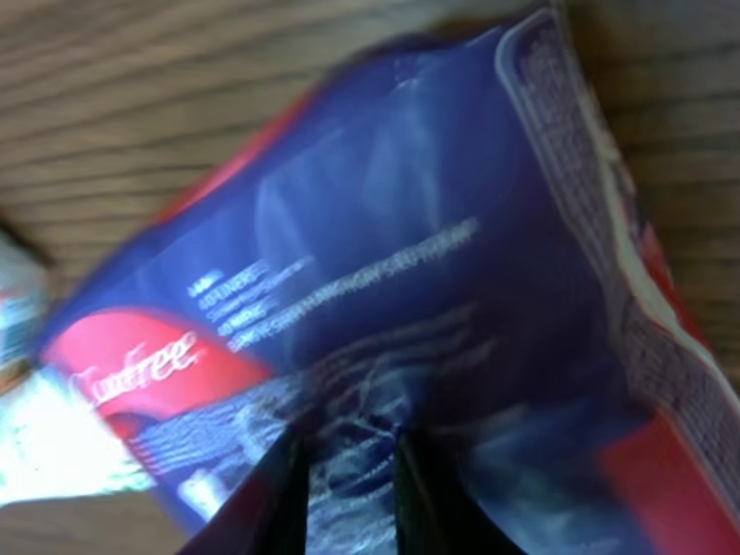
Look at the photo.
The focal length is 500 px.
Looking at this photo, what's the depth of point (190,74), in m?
0.128 m
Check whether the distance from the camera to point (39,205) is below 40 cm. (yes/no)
yes
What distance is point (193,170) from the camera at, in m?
0.141 m
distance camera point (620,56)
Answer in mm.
99 mm
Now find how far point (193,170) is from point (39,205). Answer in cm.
6.8 cm
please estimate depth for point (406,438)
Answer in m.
0.088 m
